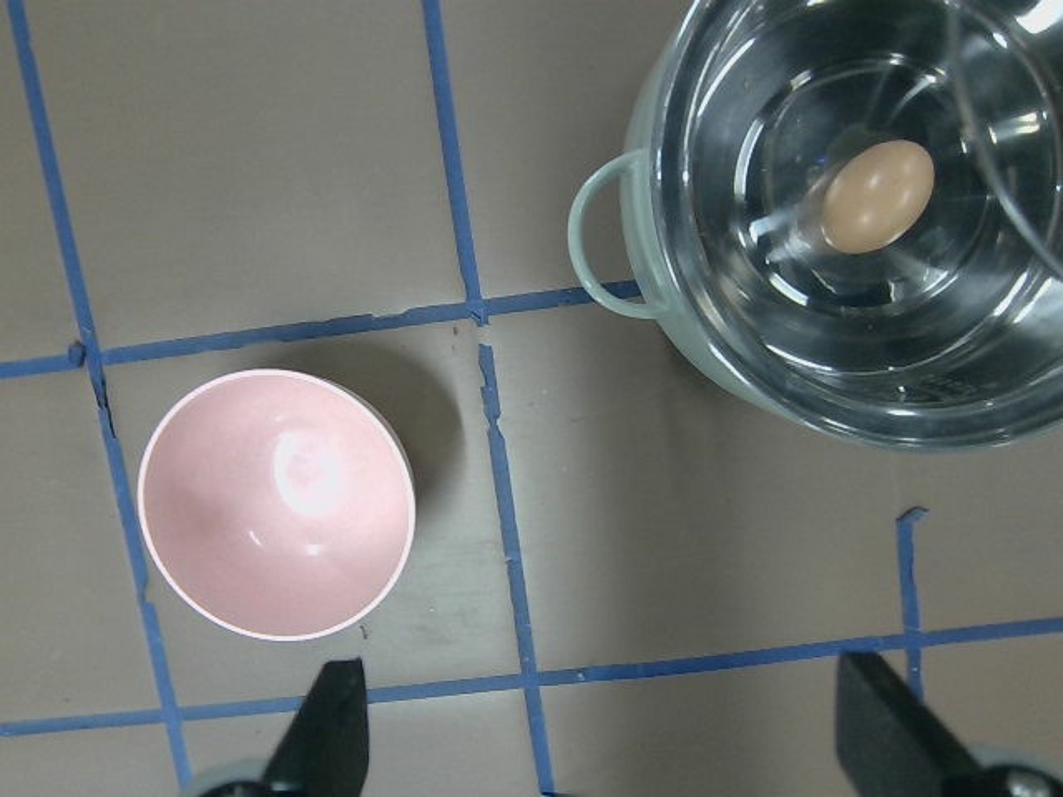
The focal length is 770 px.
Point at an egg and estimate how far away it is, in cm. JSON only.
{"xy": [881, 191], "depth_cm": 36.3}
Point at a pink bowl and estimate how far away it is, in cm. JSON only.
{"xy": [274, 488], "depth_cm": 46.6}
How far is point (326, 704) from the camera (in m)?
0.127
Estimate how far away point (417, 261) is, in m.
0.451
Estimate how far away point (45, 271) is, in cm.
46.1
